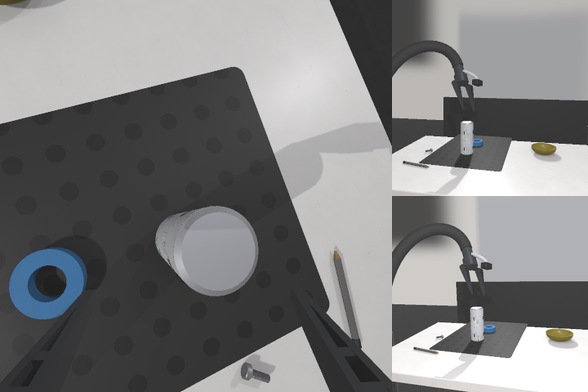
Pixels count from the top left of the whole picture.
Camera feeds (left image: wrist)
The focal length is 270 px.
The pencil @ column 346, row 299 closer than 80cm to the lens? yes
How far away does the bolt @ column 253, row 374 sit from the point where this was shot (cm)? 27.9cm
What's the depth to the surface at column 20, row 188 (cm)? 25.5cm
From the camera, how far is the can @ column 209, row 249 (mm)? 155mm
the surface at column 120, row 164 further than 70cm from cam no
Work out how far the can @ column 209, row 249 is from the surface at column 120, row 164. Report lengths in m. 0.165m
